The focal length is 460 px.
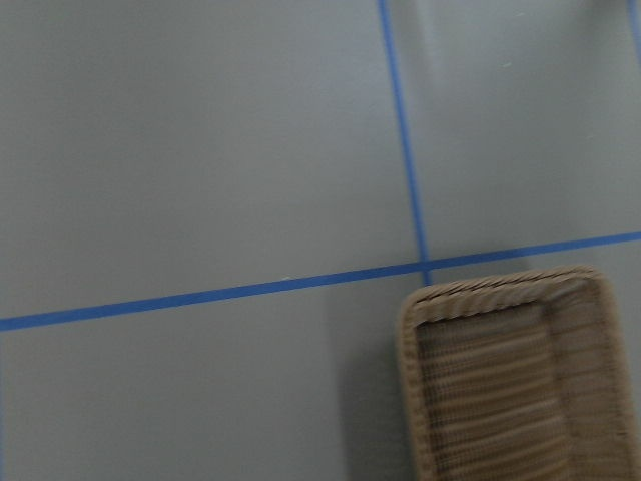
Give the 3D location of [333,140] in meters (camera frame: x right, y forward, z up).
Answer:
(0.013, 0.491, 0.107)

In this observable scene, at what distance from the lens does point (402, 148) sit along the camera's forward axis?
0.514 m

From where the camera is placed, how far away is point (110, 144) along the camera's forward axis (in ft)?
1.400

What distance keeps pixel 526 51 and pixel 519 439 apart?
1.512ft

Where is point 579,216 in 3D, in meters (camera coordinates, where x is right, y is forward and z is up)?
(0.317, 0.569, 0.031)

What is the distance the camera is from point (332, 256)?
46.9 centimetres

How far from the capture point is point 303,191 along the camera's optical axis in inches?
18.60

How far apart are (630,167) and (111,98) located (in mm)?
627

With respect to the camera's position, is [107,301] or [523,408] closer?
[107,301]

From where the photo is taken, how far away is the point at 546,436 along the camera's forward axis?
1.600ft

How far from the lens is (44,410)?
1.240 feet

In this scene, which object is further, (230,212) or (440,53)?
(440,53)

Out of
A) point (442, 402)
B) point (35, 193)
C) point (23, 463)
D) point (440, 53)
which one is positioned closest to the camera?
point (23, 463)

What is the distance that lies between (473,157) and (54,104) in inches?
17.11

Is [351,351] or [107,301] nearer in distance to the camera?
[107,301]

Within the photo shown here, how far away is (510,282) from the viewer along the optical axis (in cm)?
44.5

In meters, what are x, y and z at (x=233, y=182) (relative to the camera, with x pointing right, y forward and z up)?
(-0.084, 0.453, 0.058)

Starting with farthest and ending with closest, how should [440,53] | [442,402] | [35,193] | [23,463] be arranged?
[440,53] → [442,402] → [35,193] → [23,463]

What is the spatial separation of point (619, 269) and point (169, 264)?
529 mm

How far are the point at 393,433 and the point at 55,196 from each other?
0.380 m

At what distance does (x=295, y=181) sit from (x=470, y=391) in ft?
0.912

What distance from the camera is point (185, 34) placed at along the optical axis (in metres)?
0.464

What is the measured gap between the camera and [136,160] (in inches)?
16.96
